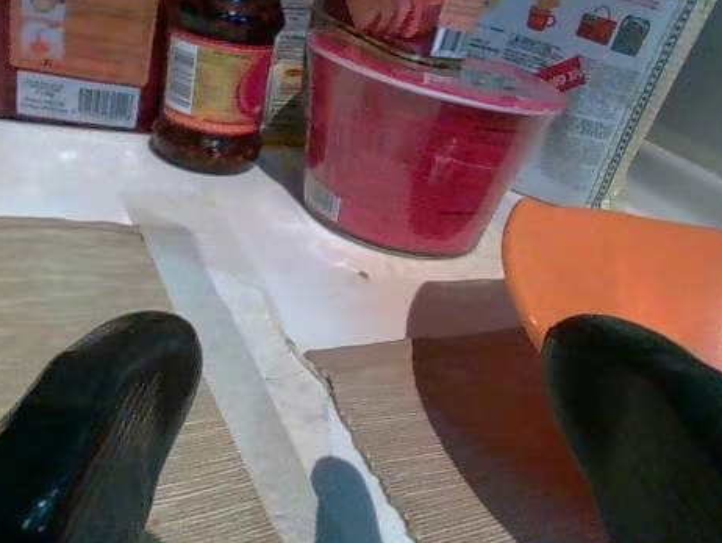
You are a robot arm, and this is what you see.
**The surface at [122, 219] is how far from the camera? A rough figure will do.**
Approx. 11 in

**Check whether the surface at [366, 171] lies at a greater depth than the surface at [610, 174]. Answer yes or no.**
No

**Which is nearest the camera out of the surface at [225, 151] and the surface at [282, 299]?**
The surface at [282, 299]

**What depth does the camera see the surface at [599, 180] at? A rough figure will do.**
Approx. 17 in

**The surface at [496, 52] — depth? A rough figure will do.**
Approx. 16 in

**distance from the surface at [282, 299] to the surface at [610, 174]? A rough figure will do.**
Approx. 10 in

